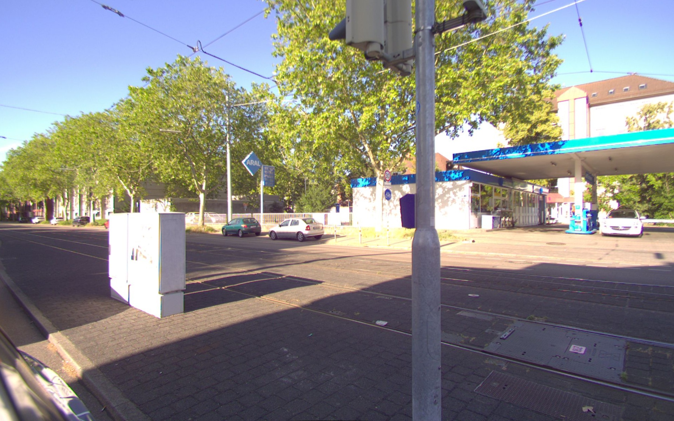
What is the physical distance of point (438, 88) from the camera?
1.91m

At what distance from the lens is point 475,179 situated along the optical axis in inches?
917

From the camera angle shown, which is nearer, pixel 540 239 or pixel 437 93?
pixel 437 93

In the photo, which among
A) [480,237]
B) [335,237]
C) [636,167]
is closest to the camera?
[480,237]

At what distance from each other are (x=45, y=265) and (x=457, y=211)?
21.2 m

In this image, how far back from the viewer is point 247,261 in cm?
1054

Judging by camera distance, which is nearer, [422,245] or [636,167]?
[422,245]

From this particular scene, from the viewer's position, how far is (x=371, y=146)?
2120 centimetres

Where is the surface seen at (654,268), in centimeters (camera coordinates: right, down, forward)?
(873, 155, 947)

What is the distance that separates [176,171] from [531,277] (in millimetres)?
30871

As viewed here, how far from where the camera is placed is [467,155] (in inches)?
889

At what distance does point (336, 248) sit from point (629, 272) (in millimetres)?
10269

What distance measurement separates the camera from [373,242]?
1917 centimetres

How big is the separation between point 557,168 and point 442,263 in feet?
72.0

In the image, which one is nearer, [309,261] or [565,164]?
[309,261]

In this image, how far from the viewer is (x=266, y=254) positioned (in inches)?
486

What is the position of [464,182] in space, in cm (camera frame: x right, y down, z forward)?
(869, -167, 2291)

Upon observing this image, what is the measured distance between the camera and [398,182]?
26055mm

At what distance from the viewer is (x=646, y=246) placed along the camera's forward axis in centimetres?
1426

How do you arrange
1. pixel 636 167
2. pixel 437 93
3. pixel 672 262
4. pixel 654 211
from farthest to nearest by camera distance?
pixel 654 211 > pixel 636 167 > pixel 672 262 > pixel 437 93

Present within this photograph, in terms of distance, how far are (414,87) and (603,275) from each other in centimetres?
835

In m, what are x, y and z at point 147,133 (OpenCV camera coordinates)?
(-15.84, -6.36, 30.06)

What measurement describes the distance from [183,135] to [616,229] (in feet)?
103
